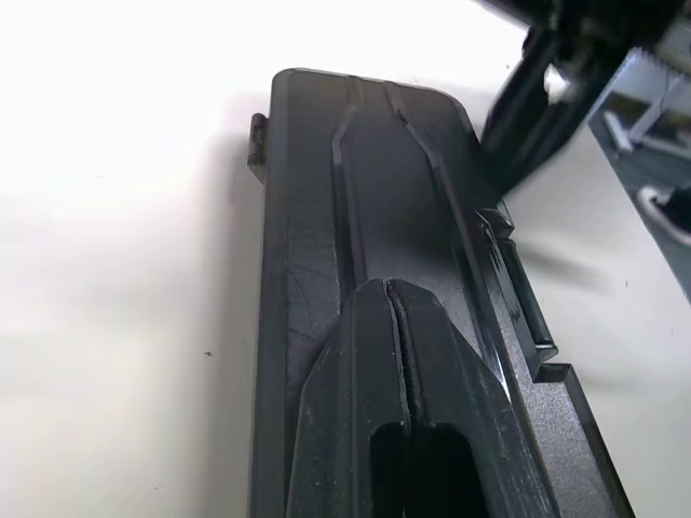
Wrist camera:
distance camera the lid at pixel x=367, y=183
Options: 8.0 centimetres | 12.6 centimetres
12.6 centimetres

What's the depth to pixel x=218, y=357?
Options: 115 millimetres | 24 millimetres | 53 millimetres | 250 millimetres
115 millimetres

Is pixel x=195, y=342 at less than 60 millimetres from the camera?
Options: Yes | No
No

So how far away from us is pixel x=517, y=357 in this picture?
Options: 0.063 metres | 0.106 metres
0.106 metres

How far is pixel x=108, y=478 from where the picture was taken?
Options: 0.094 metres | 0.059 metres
0.094 metres

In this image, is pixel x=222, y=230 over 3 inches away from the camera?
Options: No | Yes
Yes

